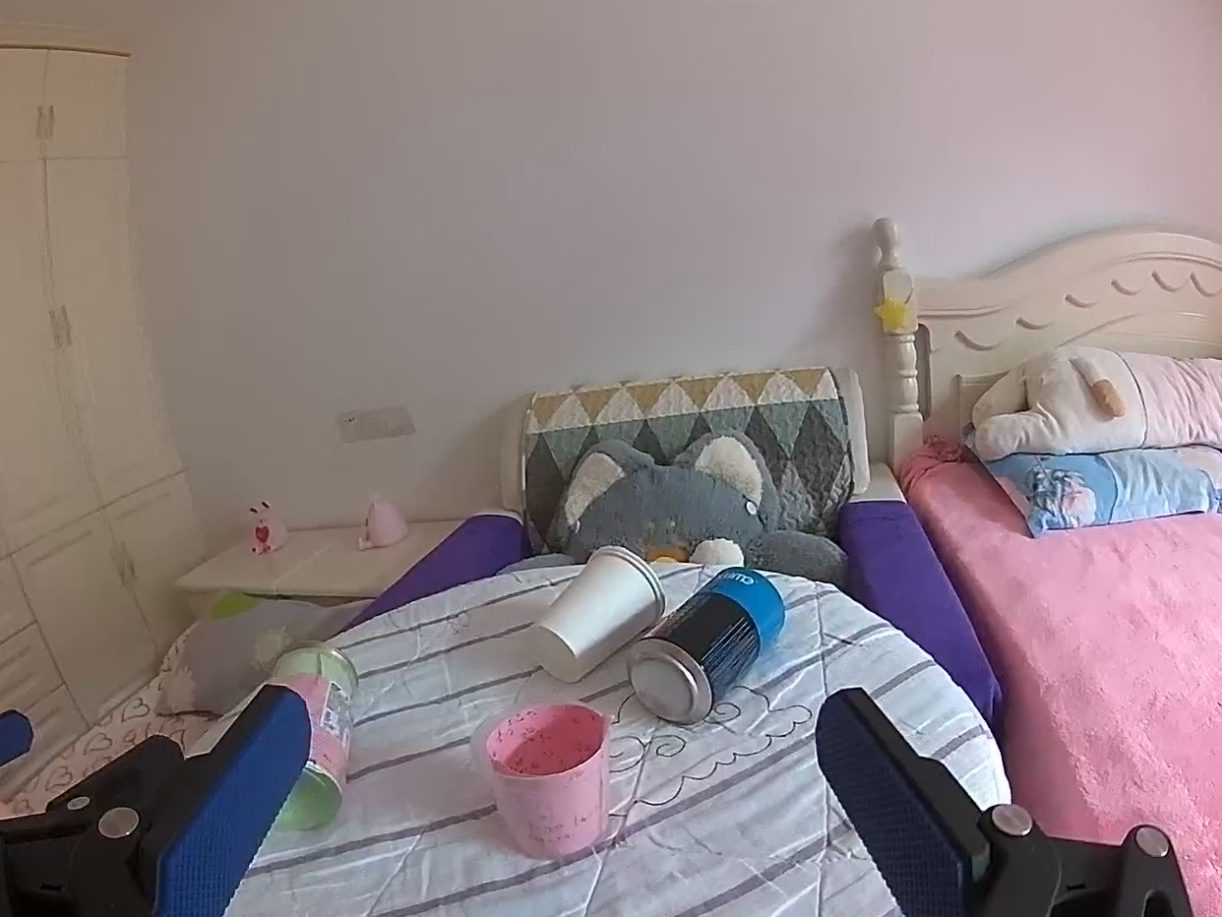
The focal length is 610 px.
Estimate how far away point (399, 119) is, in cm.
127.8
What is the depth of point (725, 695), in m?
0.368
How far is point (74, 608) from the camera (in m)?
1.500
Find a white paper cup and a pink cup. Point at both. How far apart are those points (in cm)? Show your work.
White paper cup: at (611, 603), depth ≈ 44.9 cm
Pink cup: at (546, 759), depth ≈ 30.4 cm
Offset in the image plane ≈ 7.9 cm
Depth offset = 44.9 - 30.4 = 14.5 cm
Distance = √(offset in the image plane² + depth offset²) = √(7.9² + 14.5²) = 16.5 cm
